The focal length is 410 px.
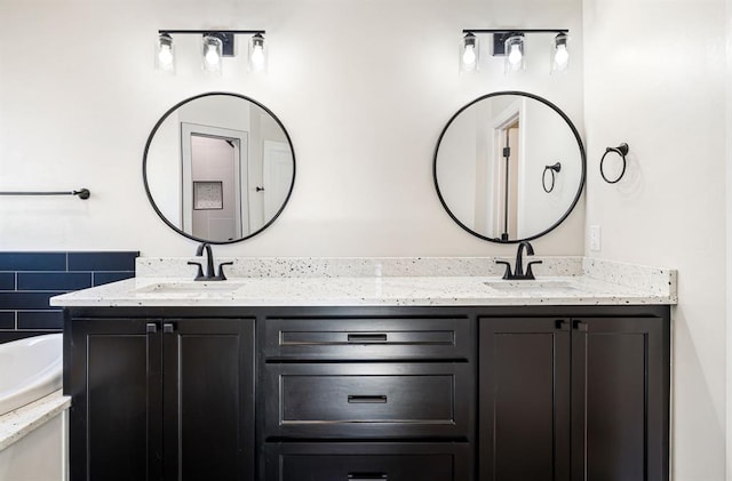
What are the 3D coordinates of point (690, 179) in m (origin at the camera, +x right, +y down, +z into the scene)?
(1.09, -0.20, 1.37)

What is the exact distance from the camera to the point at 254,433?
1.47 m

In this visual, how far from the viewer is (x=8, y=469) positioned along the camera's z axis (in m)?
1.28

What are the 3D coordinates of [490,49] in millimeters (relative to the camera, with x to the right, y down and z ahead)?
(635, -978, 2082)

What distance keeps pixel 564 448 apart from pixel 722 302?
707mm

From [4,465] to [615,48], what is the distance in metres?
2.77

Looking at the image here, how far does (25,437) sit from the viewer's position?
1327mm

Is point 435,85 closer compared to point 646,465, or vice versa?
point 646,465

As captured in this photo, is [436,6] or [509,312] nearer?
[509,312]

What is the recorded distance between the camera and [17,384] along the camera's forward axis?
185cm

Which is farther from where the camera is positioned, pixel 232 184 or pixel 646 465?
pixel 232 184

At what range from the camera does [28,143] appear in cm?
204

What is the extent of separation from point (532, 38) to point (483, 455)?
1969 mm

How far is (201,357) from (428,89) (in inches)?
63.9

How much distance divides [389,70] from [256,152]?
800mm

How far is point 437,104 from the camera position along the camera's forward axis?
208 cm

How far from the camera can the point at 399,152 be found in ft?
6.84

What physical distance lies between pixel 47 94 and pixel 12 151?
0.34 meters

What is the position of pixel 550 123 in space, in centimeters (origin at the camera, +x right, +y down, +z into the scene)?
(95, -60, 208)

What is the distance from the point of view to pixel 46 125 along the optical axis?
6.73 feet

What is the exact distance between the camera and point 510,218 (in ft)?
6.82
